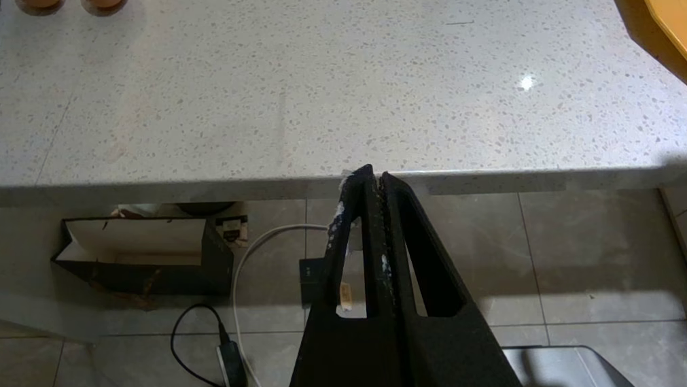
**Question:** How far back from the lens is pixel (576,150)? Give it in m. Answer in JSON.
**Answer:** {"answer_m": 0.350}

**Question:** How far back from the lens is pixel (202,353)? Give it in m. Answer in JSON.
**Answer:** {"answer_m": 1.109}

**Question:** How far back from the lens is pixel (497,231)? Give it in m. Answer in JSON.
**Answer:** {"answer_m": 1.248}

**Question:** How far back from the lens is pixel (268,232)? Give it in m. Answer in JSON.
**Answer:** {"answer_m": 1.249}

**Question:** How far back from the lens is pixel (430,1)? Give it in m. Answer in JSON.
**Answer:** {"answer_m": 0.423}

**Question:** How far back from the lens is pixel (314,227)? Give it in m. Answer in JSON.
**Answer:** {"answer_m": 1.258}

